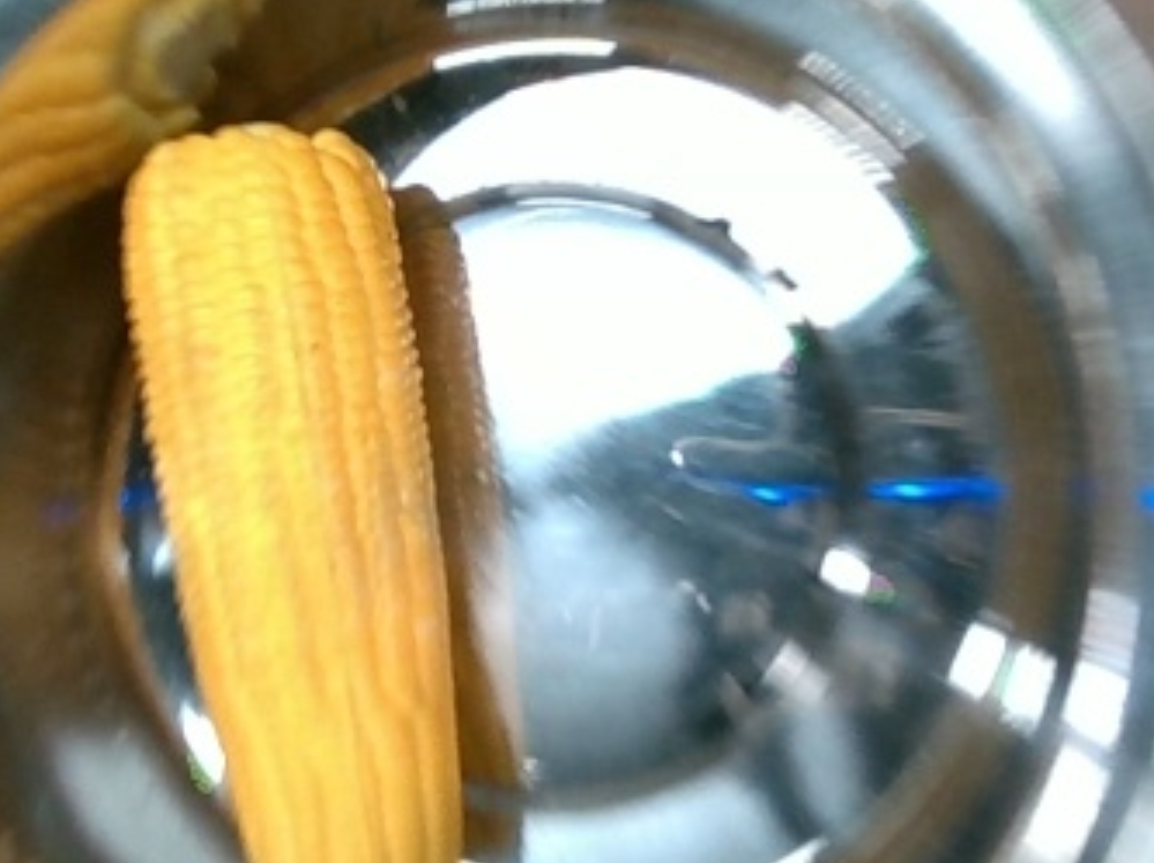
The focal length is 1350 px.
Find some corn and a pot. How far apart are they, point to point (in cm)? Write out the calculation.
Corn: at (289, 566), depth: about 23.2 cm
Pot: at (1134, 216), depth: about 18.1 cm
Difference across the image: about 14.0 cm
Depth difference = 23.2 - 18.1 = 5.1 cm
Distance = sqrt(difference across the image^2 + depth difference^2) = sqrt(14.0^2 + 5.1^2) = 14.9 cm
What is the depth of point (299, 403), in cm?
23.3
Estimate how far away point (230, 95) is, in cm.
25.2
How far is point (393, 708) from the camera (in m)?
0.237
